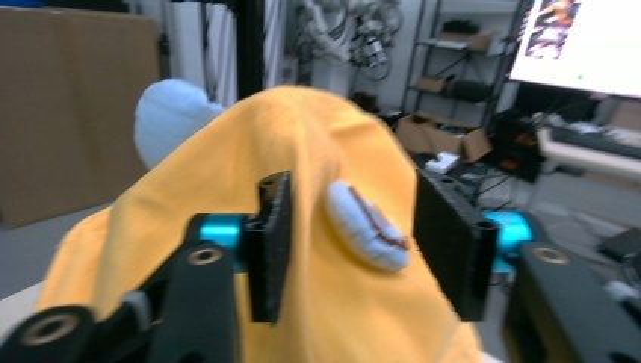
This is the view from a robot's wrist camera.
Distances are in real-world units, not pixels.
**How far from point [233, 47] is point [490, 188]?**
approximately 1.93 meters

**Give me the depth of point [41, 162].**
approximately 1.40 meters

**What depth would a depth sensor at the camera report for point [597, 164]?**
approximately 1.02 meters

**So how far away from us is point [233, 47] in this picture?**
approximately 1.16 meters

**Which of these is closer to the viewer: point [20, 168] or point [489, 185]?**
point [20, 168]

